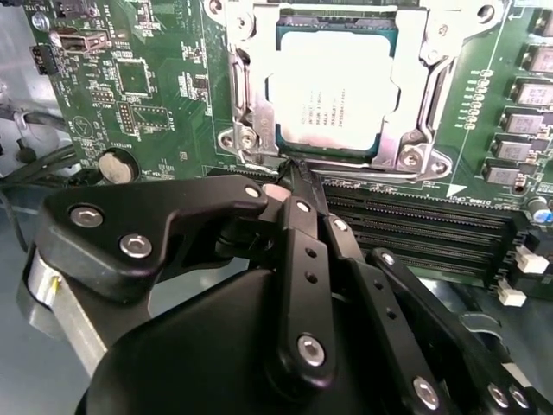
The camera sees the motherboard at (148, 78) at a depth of 15.8 centimetres.
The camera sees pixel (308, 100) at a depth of 13.5 centimetres.
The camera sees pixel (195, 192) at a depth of 9.9 centimetres.
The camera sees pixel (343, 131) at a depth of 13.8 centimetres.
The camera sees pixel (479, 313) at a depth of 15.8 centimetres.
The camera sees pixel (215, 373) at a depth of 6.0 centimetres.
